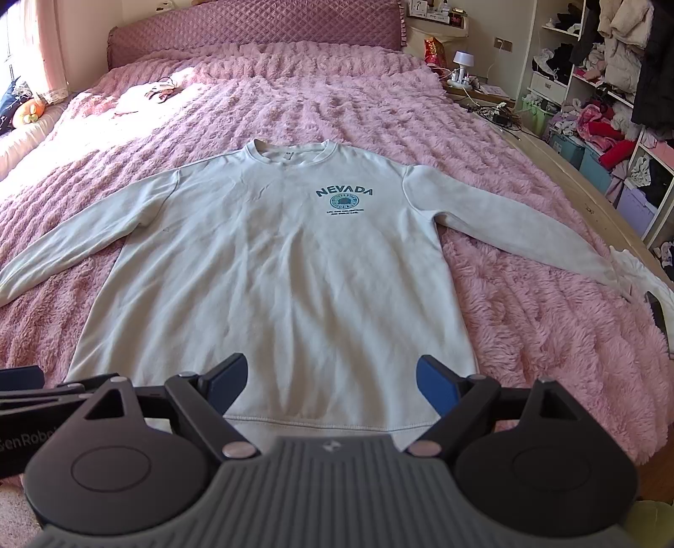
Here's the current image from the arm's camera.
Is it the spot at (226,129) or the spot at (208,238) that's farther from the camera?

The spot at (226,129).

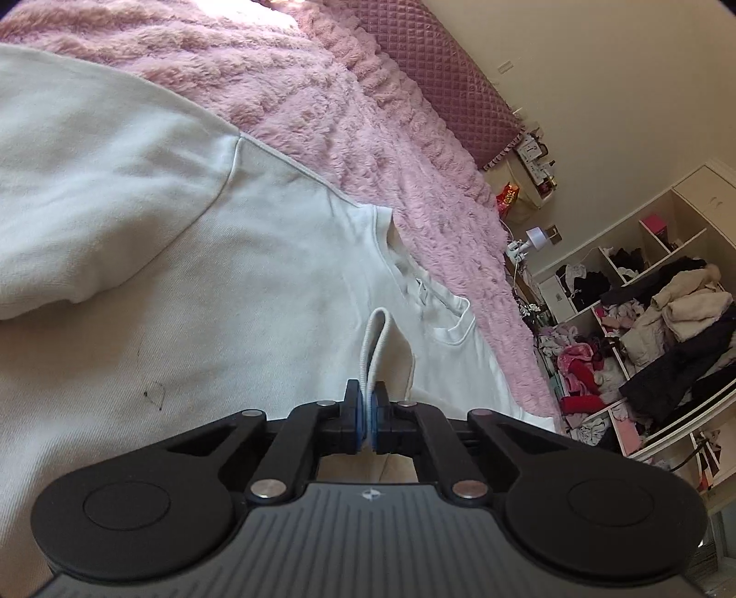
Is it the spot at (220,235) or the spot at (604,88) that's farther from the camera?

The spot at (604,88).

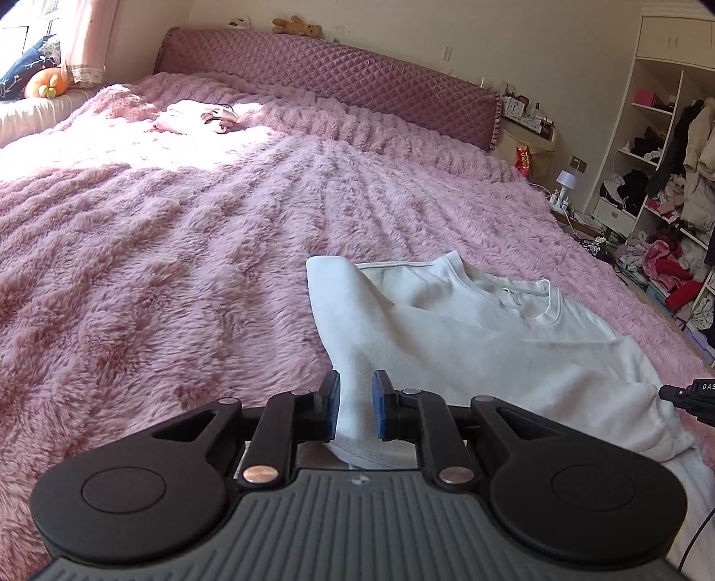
Is it the spot at (511,229) or the spot at (216,41) that's farther from the camera?

The spot at (216,41).

